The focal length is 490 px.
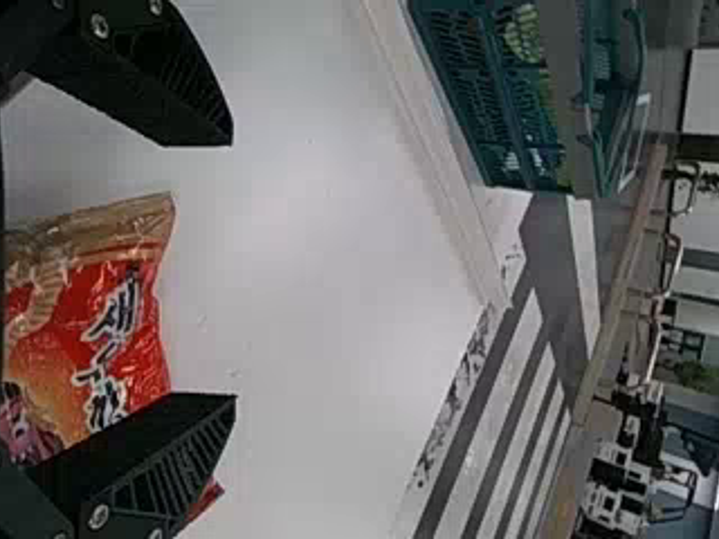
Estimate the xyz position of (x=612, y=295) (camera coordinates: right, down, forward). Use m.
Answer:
(3.503, 0.361, 6.422)

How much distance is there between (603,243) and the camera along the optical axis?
17.745 ft

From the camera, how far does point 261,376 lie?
0.400 meters

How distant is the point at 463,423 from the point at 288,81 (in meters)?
2.821

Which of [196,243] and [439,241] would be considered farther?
[439,241]

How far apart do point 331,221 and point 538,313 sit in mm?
3605

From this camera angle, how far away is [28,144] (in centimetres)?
25.0

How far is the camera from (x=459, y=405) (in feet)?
9.119

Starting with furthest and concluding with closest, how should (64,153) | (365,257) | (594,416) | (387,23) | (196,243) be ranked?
(594,416)
(365,257)
(387,23)
(196,243)
(64,153)

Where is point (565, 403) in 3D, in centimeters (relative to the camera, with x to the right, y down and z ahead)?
(235.9, 154.0, 537.8)

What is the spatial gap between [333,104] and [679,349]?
609.87 inches

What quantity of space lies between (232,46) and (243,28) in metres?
0.016

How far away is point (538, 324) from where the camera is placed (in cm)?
377.7

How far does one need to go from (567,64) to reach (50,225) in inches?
15.99

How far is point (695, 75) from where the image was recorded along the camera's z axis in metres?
8.202

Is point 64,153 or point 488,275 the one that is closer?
point 64,153

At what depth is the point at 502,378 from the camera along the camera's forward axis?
3304 mm

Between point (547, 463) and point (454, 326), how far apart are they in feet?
17.679

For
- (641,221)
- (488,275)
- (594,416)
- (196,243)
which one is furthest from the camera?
(641,221)

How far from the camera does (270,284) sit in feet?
1.281

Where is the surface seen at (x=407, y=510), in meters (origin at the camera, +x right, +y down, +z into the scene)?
(0.253, 1.248, 2.500)

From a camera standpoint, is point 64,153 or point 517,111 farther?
point 517,111

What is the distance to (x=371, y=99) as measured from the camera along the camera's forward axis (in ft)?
1.452
